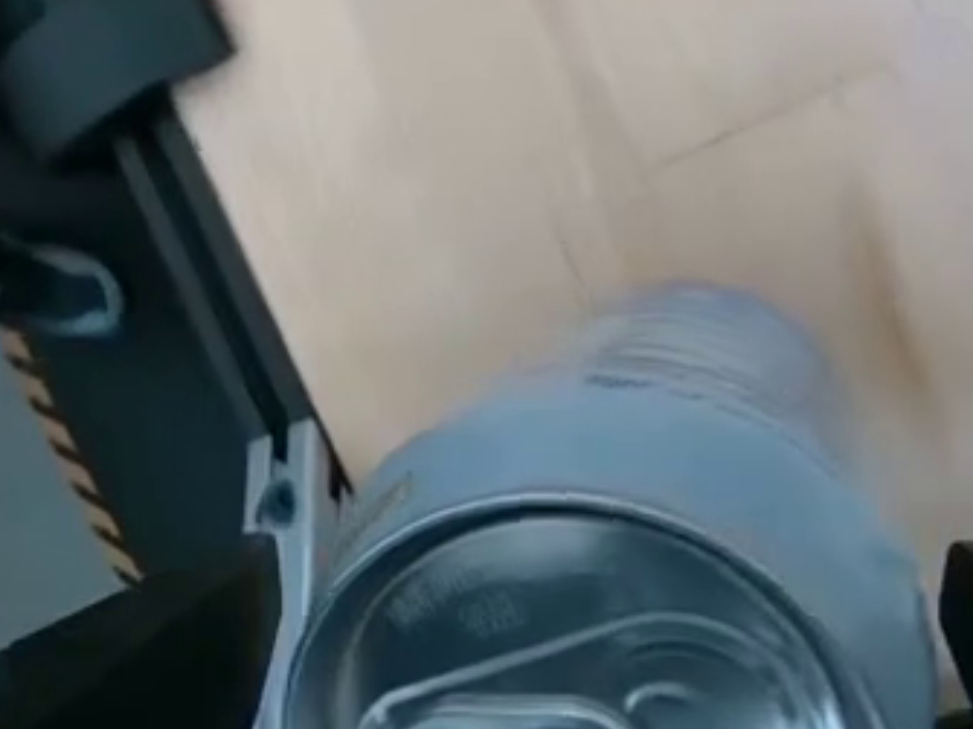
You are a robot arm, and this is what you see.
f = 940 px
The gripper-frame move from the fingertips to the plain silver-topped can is 0.2 cm left, 0.9 cm down and 1.7 cm back.
